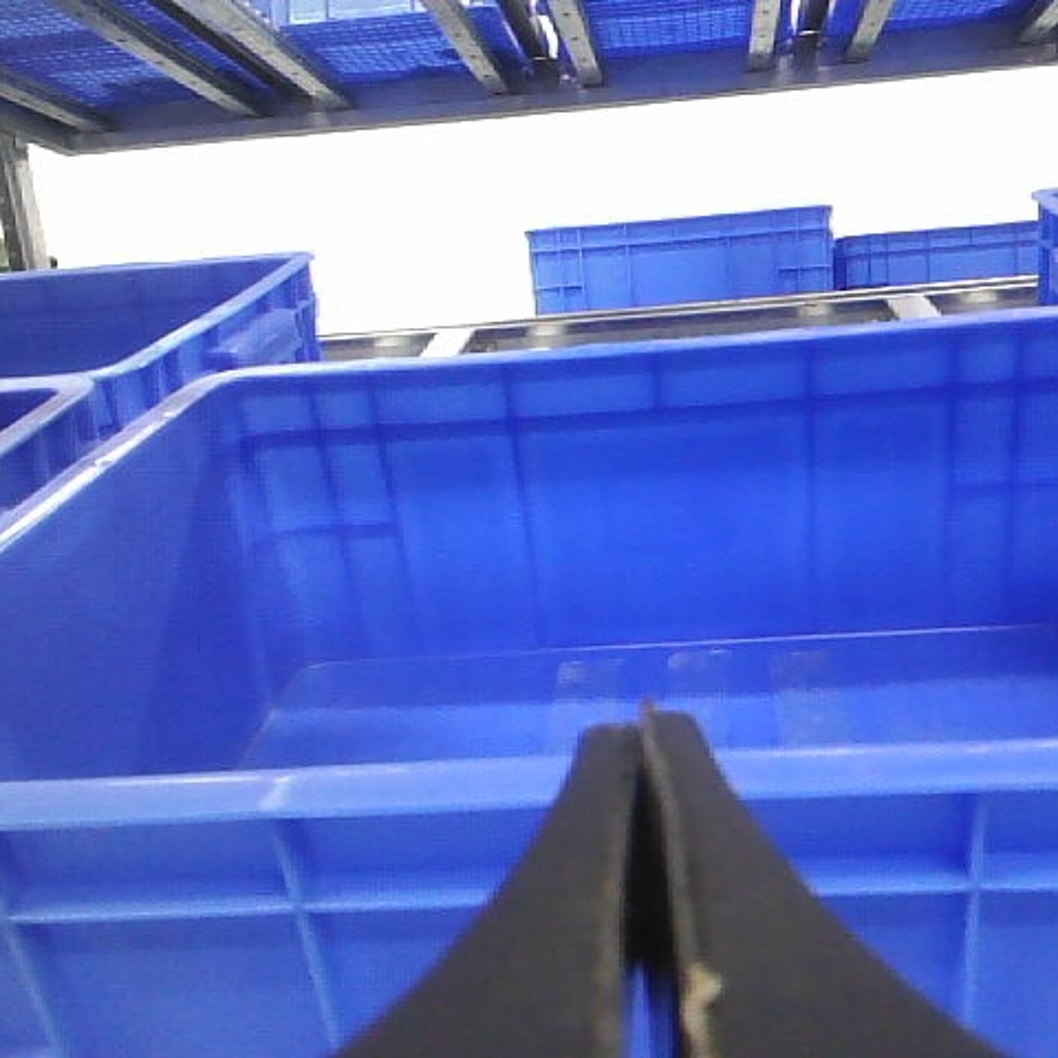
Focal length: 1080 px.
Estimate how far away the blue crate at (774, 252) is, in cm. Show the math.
True size ~ 42.2 cm
Edge pixels: (535, 272), (831, 247)
Size in pixels = sqrt((831 - 535)**2 + (272 - 247)**2) = 297 px
Distance from the camera = focal length * true size / size in pixels = 1080 * 42.2 / 297 = 153.5 cm
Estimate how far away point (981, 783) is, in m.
0.20
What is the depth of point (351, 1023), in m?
0.24
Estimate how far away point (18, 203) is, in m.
2.07
